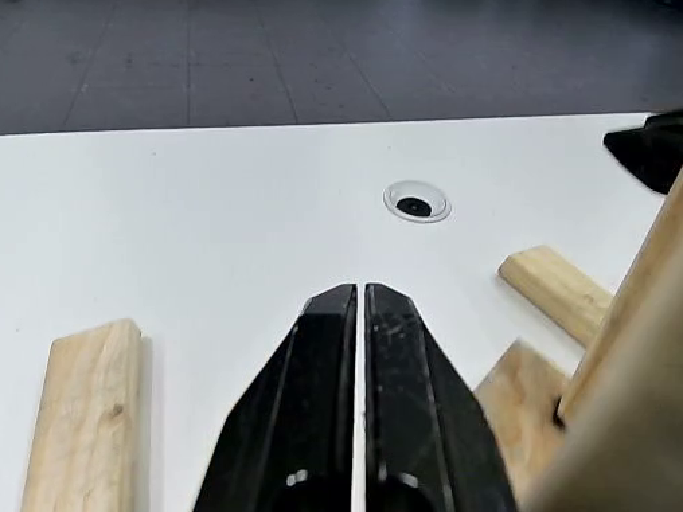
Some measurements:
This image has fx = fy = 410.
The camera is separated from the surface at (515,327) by 27.0 cm.
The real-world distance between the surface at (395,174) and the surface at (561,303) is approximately 19.9 cm.
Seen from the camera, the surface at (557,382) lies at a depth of 21.1 cm.
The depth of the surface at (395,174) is 40.0 cm.
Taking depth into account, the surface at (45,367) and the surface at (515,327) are 28.3 cm apart.
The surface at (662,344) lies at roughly 8.6 cm from the camera.
